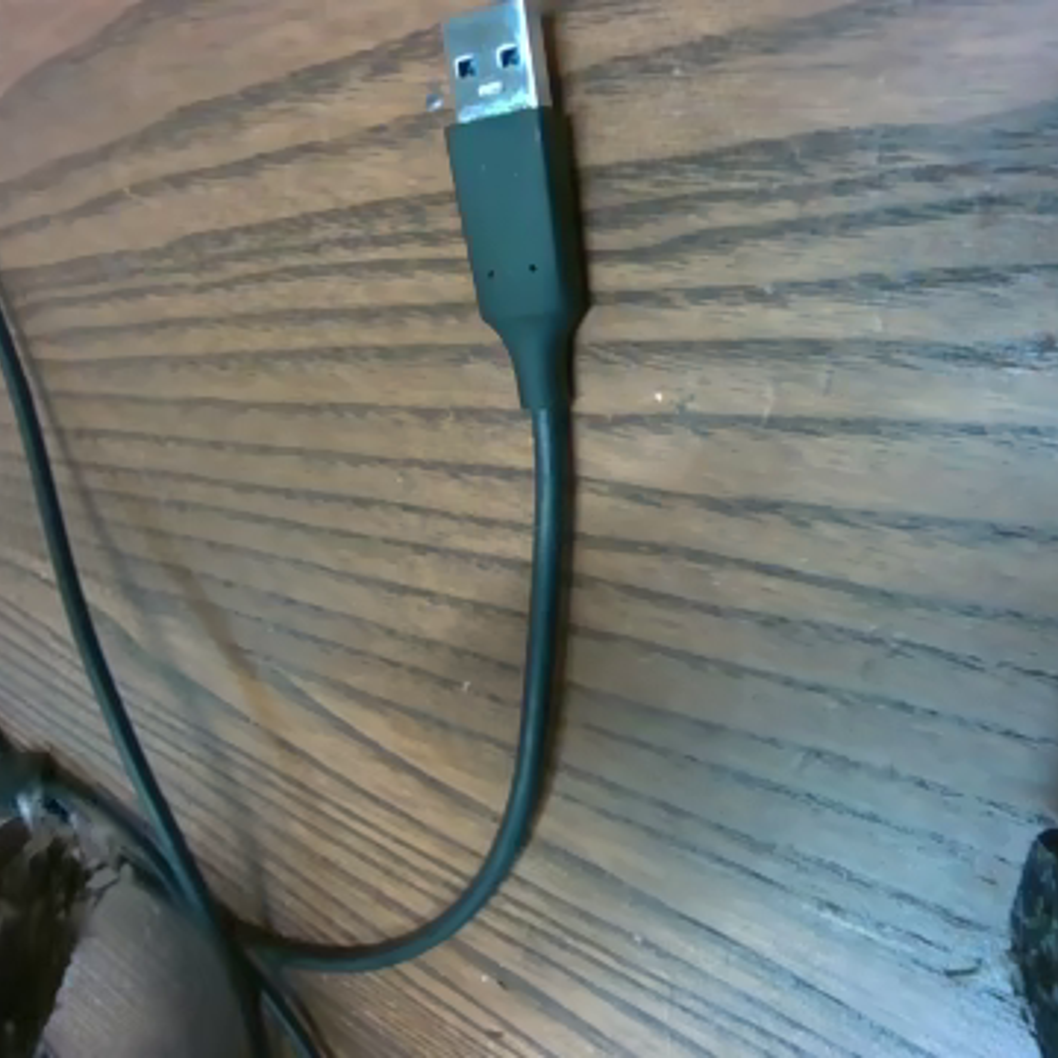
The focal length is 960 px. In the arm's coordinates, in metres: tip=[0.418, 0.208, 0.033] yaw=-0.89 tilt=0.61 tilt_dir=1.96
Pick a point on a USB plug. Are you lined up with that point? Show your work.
USB plug: pixel (512, 136)
Where the gripper would land, going straight down: (725, 722)
Offset right in the picture ≈ -0.028 m
Offset up in the picture ≈ 0.074 m
Picture right, in the arm's axes = (cos(yaw), sin(yaw)) = (cos(-0.89), sin(-0.89)) = (0.629, -0.777)
Picture up, in the arm's axes = (-sin(yaw), cos(yaw)) = (0.777, 0.629)
Move = offset right * picture right + offset up * picture up = -0.028 * (0.629, -0.777) + 0.074 * (0.777, 0.629) = (0.040, 0.068) m
Target = tip + move = (0.418, 0.208) + (0.040, 0.068) = (0.458, 0.276) m
Length of the move = sqrt(0.040^2 + 0.068^2) = 0.079 m
Lined up (within 0.02 m)? 0.079 >= 0.02, so no
